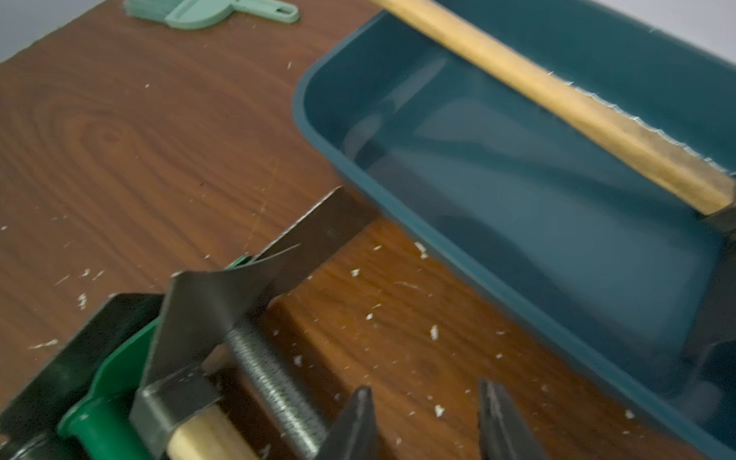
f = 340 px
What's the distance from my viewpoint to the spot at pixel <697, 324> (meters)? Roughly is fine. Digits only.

0.20

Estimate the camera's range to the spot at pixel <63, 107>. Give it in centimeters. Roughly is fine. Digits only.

39

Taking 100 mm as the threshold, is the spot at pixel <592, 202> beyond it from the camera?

yes

